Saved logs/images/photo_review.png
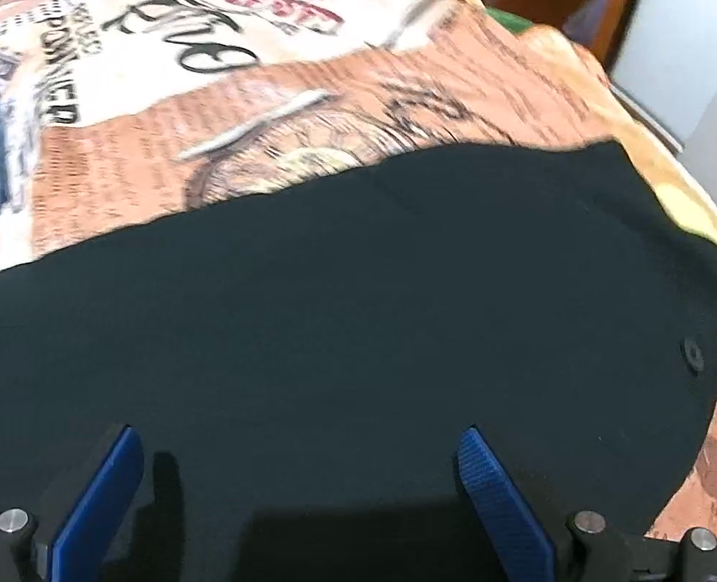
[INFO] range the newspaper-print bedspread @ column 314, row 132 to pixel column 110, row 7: 39.0 cm
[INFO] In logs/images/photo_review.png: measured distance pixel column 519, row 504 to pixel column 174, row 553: 9.8 cm
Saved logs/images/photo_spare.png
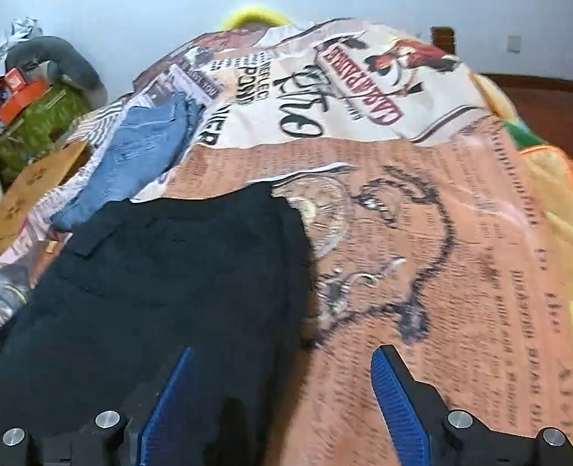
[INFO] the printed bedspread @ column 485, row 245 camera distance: 26.9 cm
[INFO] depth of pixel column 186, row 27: 139.4 cm
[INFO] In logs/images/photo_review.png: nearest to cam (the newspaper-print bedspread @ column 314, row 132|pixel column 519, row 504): pixel column 519, row 504
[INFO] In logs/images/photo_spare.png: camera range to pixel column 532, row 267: 24.1 cm
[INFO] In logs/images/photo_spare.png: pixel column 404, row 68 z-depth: 46.2 cm
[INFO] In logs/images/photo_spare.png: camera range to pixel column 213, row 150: 43.7 cm
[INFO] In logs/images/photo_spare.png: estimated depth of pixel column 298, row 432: 15.4 cm
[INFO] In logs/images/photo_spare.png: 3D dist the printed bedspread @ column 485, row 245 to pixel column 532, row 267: 5.0 cm
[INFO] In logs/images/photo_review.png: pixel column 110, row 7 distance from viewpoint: 40.2 cm
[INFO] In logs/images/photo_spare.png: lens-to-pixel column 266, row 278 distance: 22.4 cm
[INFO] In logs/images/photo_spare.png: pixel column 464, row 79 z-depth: 40.9 cm
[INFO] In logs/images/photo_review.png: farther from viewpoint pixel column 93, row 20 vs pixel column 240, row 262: pixel column 93, row 20
